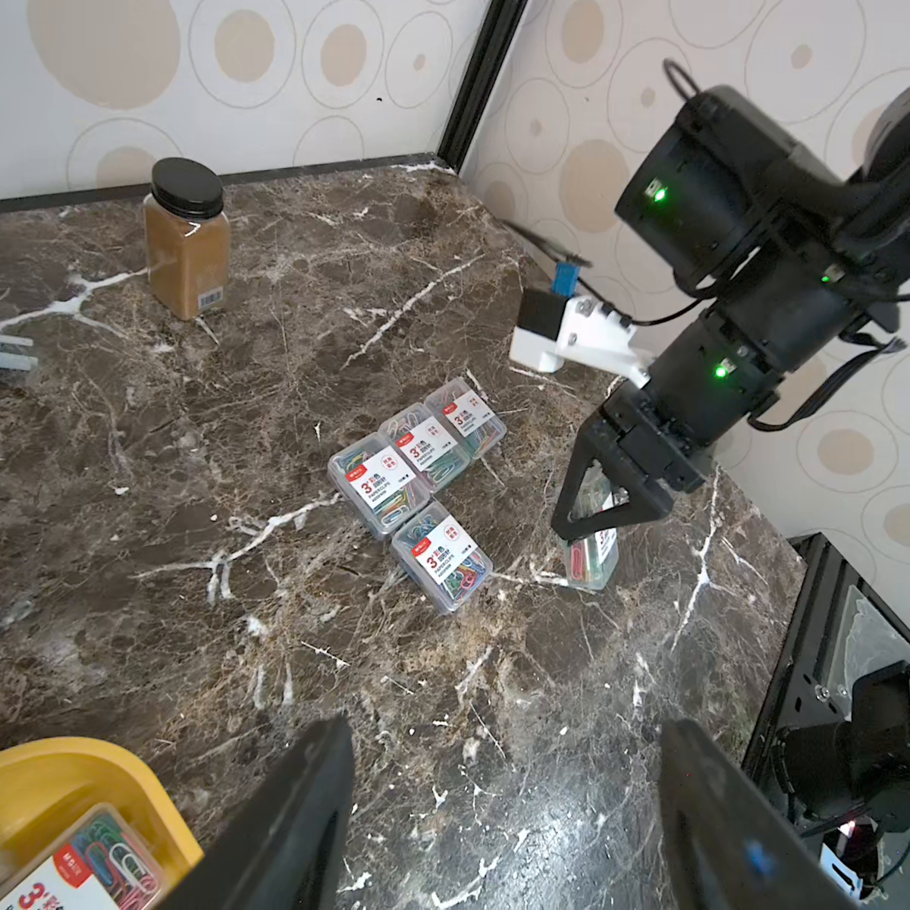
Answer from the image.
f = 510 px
In this image, how far are the gripper's fingertips from the marble? Round it. Answer: 12 inches.
